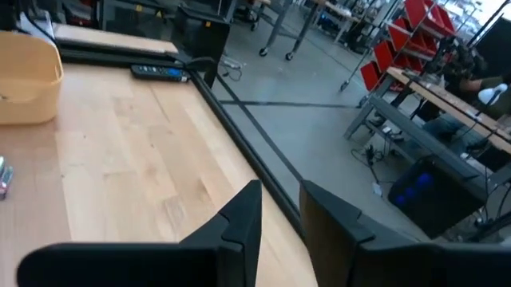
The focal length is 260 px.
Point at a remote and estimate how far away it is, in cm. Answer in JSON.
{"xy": [144, 72], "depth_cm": 58.1}
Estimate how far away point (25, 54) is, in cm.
41.8
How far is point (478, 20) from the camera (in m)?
3.382
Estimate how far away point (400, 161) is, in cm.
294.9
